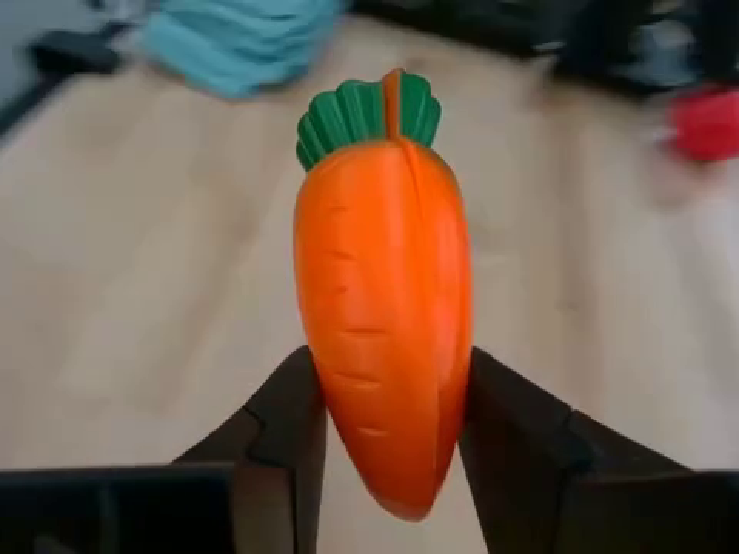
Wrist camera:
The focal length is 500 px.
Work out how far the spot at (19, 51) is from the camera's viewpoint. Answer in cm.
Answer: ~31.8 centimeters
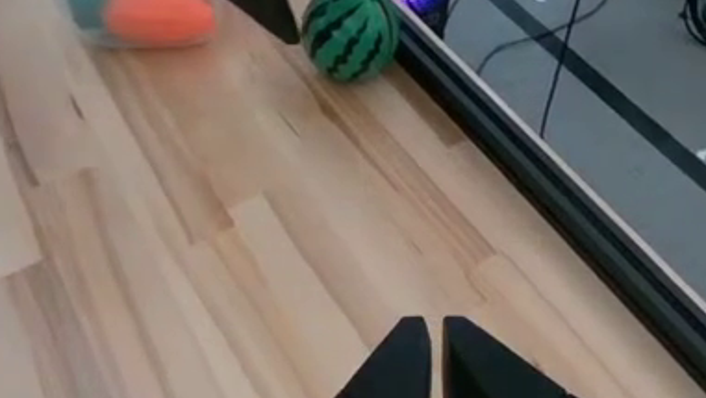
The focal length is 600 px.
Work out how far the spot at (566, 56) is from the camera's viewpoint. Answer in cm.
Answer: ~172.1 centimeters
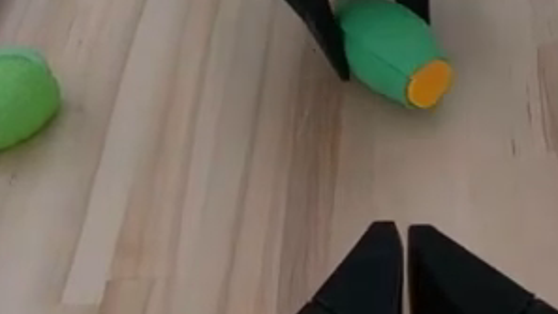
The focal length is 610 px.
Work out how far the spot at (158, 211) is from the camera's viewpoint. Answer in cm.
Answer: ~34.0 centimeters
